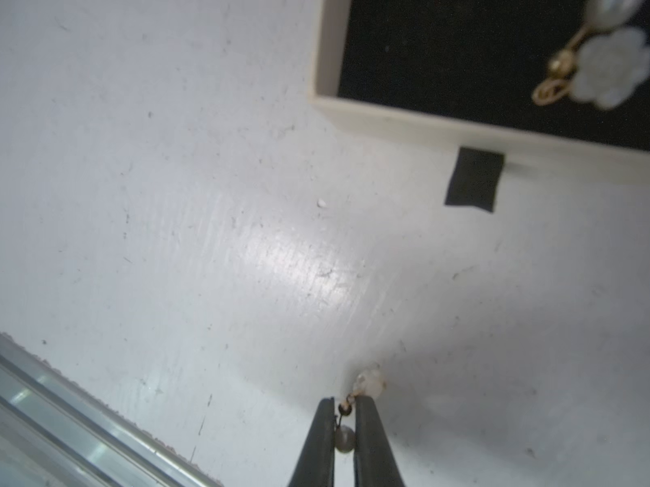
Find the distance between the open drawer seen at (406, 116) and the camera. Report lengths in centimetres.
6.4 cm
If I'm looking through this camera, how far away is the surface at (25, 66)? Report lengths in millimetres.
113 mm
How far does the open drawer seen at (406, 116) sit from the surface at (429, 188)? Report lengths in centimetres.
2.7 cm
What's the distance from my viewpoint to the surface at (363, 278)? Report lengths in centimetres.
9.4 cm
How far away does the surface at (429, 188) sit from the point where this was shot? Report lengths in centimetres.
8.4 cm
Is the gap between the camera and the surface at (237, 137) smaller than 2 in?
No
